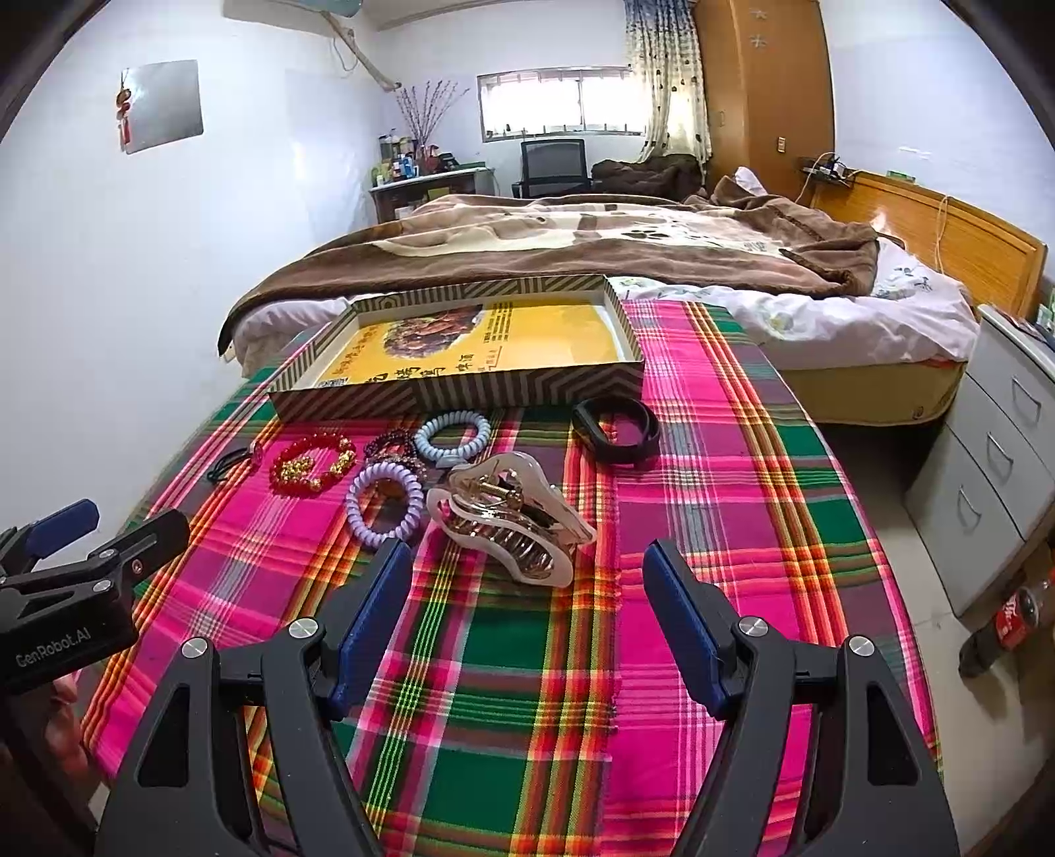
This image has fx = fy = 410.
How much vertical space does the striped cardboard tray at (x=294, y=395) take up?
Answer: About 31 mm.
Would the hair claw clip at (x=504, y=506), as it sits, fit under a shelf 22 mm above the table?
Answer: No.
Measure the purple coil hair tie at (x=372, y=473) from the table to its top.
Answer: About 24 mm.
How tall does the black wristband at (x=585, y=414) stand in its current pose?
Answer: About 17 mm.
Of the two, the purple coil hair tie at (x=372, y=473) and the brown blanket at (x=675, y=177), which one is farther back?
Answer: The brown blanket.
